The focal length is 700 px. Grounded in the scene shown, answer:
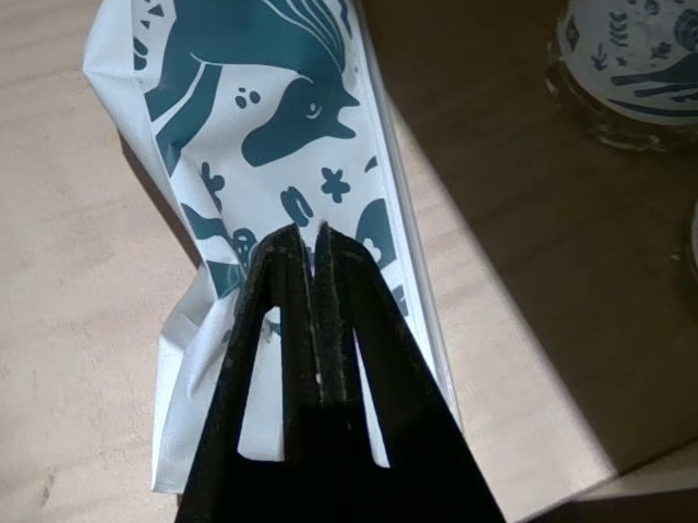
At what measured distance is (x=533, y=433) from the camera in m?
0.239

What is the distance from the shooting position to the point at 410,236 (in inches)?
10.16

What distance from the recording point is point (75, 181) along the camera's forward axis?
0.872 ft

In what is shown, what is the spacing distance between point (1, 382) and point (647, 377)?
0.221m

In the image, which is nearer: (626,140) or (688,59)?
(688,59)

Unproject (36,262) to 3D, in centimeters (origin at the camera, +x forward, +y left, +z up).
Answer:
(25.3, 11.8, 0.0)

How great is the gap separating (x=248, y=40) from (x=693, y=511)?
185mm

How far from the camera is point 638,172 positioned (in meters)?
0.276

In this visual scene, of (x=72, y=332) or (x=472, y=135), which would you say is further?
(x=472, y=135)

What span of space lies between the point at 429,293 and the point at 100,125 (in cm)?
14.5

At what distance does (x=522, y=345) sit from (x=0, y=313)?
0.187m

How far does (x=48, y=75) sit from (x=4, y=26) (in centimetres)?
3.5

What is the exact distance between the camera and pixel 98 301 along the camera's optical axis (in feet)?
0.816

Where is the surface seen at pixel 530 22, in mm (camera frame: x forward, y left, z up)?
(301, -73, 97)

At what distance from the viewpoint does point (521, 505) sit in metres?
0.230

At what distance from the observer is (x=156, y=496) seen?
225mm

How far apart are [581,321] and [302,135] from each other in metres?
0.115

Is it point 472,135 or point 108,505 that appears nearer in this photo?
point 108,505

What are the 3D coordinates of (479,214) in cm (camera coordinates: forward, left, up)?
(26.8, -4.7, 1.7)

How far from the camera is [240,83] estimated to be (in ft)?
0.760

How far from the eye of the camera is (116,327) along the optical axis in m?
0.246
